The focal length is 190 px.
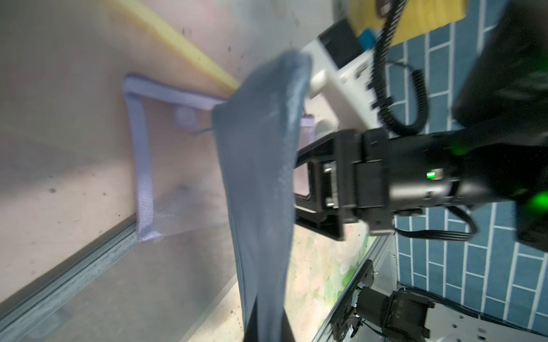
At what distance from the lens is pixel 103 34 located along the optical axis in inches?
5.24

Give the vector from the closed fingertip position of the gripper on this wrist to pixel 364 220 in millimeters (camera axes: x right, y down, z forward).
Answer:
(68, -23, 41)

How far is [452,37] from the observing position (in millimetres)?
404

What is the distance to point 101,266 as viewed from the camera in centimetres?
14.3

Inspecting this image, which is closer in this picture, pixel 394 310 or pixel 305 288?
pixel 305 288

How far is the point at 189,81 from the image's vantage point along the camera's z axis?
0.571 ft

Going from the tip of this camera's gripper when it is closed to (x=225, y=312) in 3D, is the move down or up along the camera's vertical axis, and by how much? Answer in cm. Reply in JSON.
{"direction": "down", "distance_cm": 9.3}

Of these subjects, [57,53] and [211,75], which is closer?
[57,53]

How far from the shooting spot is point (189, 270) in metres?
0.188

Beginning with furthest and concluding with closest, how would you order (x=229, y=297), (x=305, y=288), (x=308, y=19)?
1. (x=305, y=288)
2. (x=308, y=19)
3. (x=229, y=297)

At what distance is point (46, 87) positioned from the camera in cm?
11.8

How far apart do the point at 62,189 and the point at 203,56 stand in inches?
5.79

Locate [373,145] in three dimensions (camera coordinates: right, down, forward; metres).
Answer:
(0.074, -0.022, 0.136)

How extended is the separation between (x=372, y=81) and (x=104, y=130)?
20.6 centimetres

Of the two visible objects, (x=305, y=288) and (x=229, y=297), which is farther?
(x=305, y=288)

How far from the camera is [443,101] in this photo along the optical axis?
0.450m

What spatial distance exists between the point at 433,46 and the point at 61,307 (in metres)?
0.690

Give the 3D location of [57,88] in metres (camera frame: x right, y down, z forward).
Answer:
(-0.134, -0.054, 0.121)

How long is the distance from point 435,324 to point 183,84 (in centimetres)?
49.6

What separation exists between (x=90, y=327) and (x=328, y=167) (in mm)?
211

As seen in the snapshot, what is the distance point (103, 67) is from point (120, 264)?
0.452 feet

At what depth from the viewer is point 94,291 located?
14.1cm

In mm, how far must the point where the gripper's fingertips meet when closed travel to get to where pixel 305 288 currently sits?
267

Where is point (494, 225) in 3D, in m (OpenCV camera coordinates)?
(0.564, 0.109, 0.478)

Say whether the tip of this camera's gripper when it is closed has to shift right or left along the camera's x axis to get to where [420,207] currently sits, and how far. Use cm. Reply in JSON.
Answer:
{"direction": "right", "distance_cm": 10.3}

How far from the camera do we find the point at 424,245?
61.5 centimetres

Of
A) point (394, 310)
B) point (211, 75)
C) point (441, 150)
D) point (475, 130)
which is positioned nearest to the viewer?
point (475, 130)
